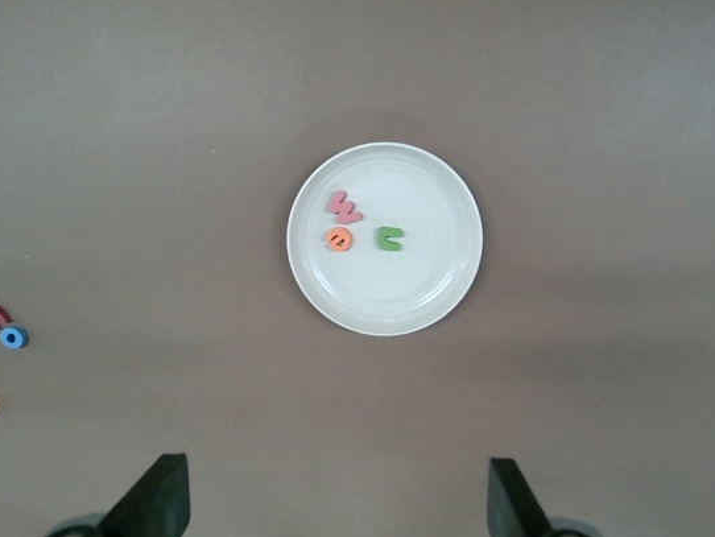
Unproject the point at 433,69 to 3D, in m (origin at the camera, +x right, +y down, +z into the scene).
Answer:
(0.075, -0.196, 0.504)

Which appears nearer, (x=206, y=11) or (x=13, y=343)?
(x=206, y=11)

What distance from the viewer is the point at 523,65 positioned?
1.636ft

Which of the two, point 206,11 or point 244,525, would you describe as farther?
point 244,525

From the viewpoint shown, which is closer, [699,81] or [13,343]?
[699,81]

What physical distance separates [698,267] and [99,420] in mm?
698

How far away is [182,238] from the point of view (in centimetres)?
55.4

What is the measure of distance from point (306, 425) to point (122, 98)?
40.3 centimetres

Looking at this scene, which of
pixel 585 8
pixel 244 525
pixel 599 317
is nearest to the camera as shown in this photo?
pixel 585 8

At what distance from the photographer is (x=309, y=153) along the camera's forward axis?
528mm

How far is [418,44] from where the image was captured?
0.500 metres

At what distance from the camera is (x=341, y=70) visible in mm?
509

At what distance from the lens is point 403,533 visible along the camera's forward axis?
61.5 centimetres

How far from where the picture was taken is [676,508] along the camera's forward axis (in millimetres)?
585

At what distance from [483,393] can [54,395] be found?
0.499m

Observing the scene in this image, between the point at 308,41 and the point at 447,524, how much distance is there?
0.567m

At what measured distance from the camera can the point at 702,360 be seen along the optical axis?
547 millimetres

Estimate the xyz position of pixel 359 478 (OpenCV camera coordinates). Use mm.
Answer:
(2, 251, 602)

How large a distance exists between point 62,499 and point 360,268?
0.475 m

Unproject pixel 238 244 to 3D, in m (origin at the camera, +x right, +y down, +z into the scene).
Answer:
(-0.127, -0.025, 0.552)

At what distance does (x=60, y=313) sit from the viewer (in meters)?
0.580

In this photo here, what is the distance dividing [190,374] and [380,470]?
0.249m

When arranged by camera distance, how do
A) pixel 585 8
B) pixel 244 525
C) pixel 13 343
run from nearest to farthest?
pixel 585 8, pixel 13 343, pixel 244 525
